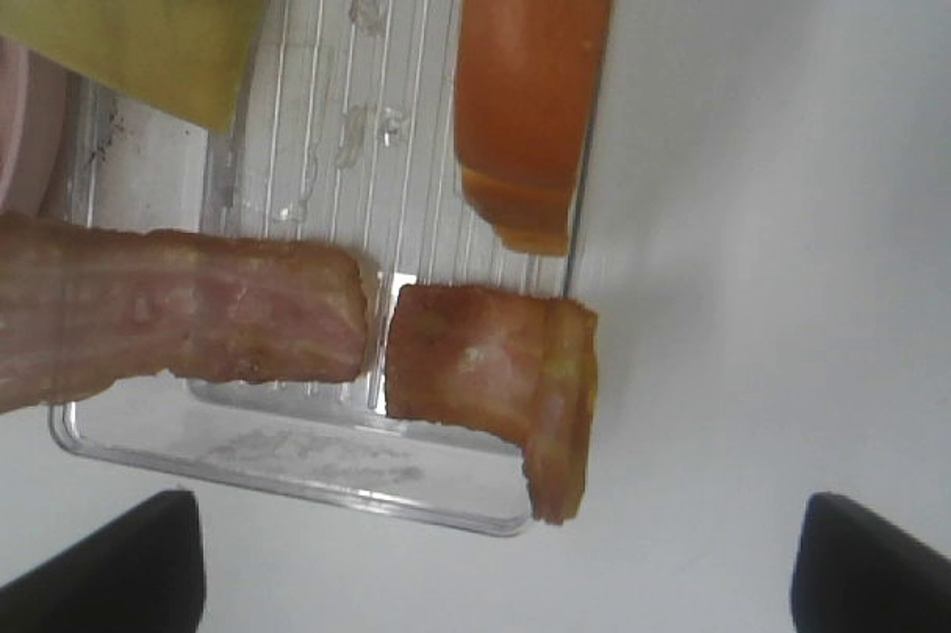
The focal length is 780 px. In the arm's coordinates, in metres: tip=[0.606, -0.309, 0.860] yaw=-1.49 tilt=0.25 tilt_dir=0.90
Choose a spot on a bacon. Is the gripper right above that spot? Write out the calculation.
Bacon: at (502, 363)
Where the gripper would land: (534, 460)
Error right in the image ≈ -0.019 m
Error up in the image ≈ 0.005 m
Image right, in the arm's axes = (cos(yaw), sin(yaw)) = (cos(-1.49), sin(-1.49)) = (0.081, -0.997)
Image up, in the arm's axes = (-sin(yaw), cos(yaw)) = (0.997, 0.081)
Move = error right * image right + error up * image up = -0.019 * (0.081, -0.997) + 0.005 * (0.997, 0.081) = (0.003, 0.019) m
New position = tip + move = (0.606, -0.309) + (0.003, 0.019) = (0.609, -0.290) m
Distance to move = sqrt(0.003^2 + 0.019^2) = 0.019 m
Lined up (within 0.02 m)? 0.019 < 0.02, so yes
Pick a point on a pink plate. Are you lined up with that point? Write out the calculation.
Pink plate: at (33, 85)
Where the gripper would land: (534, 460)
Error right in the image ≈ -0.153 m
Error up in the image ≈ 0.084 m
Image right, in the arm's axes = (cos(yaw), sin(yaw)) = (cos(-1.49), sin(-1.49)) = (0.081, -0.997)
Image up, in the arm's axes = (-sin(yaw), cos(yaw)) = (0.997, 0.081)
Move = error right * image right + error up * image up = -0.153 * (0.081, -0.997) + 0.084 * (0.997, 0.081) = (0.071, 0.159) m
New position = tip + move = (0.606, -0.309) + (0.071, 0.159) = (0.677, -0.150) m
Distance to move = sqrt(0.071^2 + 0.159^2) = 0.174 m
Lined up (within 0.02 m)? 0.174 >= 0.02, so no
